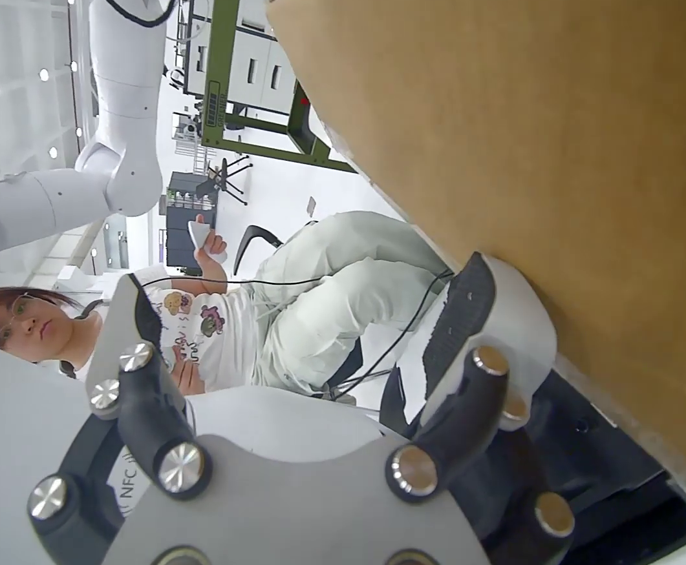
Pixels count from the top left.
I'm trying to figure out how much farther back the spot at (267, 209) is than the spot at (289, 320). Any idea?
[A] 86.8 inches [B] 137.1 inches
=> A
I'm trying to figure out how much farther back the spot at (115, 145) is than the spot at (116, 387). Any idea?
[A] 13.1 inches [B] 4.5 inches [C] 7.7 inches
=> A
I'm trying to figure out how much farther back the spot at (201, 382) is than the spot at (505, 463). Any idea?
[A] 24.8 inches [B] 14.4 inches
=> A
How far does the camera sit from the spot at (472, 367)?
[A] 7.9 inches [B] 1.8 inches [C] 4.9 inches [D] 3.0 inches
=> D
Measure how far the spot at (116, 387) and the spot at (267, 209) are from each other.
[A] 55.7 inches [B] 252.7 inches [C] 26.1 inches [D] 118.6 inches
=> D
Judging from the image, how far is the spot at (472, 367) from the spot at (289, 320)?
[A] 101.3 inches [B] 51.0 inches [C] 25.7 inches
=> C
